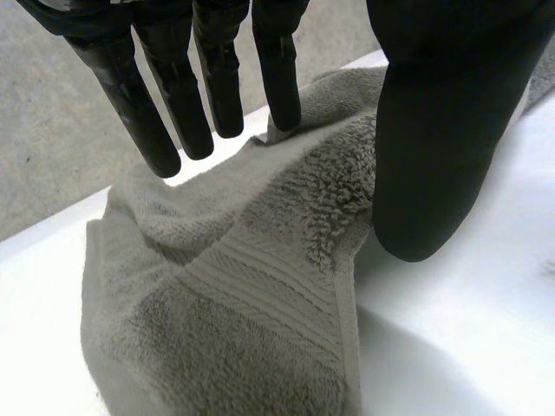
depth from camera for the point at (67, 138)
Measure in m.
0.595 m
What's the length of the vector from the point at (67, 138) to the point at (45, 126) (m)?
0.035 m
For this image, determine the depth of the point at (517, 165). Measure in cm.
26.0 cm
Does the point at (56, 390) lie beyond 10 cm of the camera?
Yes
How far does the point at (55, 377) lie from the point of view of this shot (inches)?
7.7 in
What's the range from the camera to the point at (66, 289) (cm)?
29.2 cm
